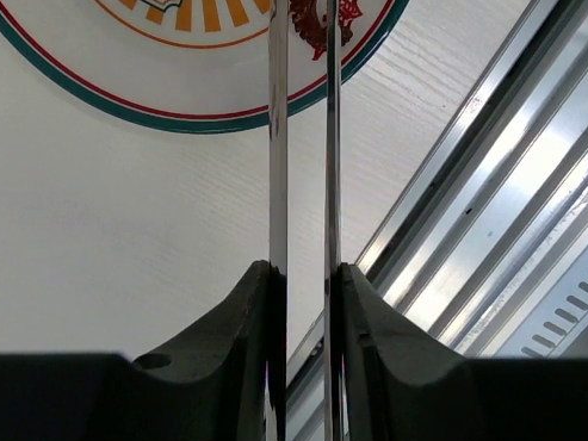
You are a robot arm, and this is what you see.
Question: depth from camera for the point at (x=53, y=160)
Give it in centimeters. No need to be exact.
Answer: 24 cm.

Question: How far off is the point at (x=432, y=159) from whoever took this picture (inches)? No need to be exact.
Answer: 10 in.

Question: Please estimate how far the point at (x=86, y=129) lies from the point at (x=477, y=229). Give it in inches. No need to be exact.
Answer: 8 in.

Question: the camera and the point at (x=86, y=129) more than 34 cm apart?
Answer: No.

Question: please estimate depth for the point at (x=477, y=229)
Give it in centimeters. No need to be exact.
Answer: 26 cm.

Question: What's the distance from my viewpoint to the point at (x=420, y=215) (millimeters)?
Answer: 257 mm.

